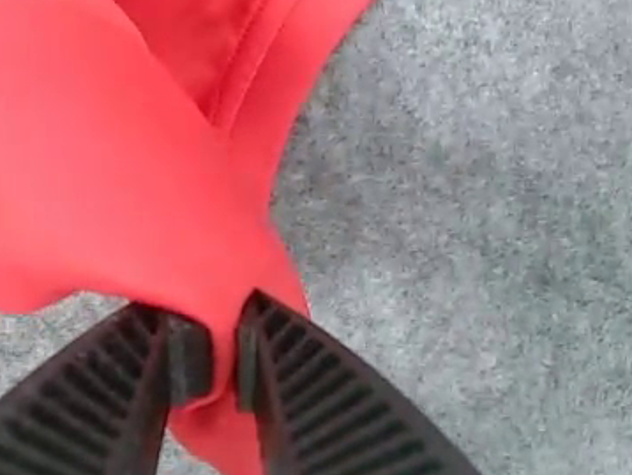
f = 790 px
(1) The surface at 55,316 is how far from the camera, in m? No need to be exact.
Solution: 0.26
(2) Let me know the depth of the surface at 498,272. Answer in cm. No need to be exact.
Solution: 29
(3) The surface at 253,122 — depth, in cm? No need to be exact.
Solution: 23
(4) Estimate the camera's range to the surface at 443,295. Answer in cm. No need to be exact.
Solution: 29
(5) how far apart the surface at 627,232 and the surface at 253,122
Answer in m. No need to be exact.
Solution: 0.15
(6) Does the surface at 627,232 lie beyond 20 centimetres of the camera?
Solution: Yes.
